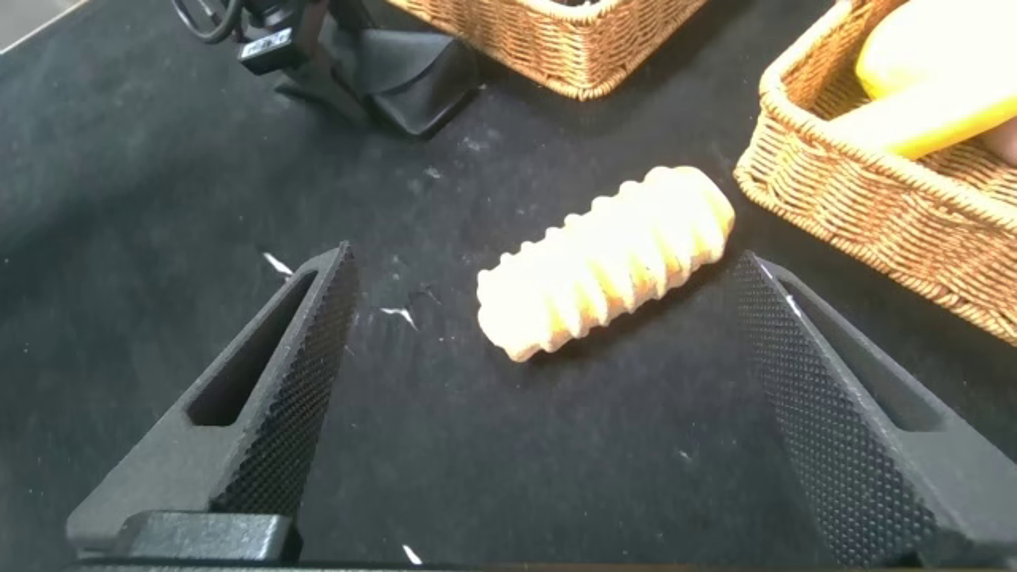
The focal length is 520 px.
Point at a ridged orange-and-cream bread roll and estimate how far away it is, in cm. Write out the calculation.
Position in the image: (626, 251)
Edges: (482, 329), (722, 195)
Span in pixels = √((722 − 482)² + (329 − 195)²) = 275 px
Actual span ≈ 14.6 cm
Depth = focal length × actual span / span in pixels = 520 × 14.6 / 275 = 27.6 cm
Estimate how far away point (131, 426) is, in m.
0.307
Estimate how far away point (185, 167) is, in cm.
40.8
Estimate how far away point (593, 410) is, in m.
0.261
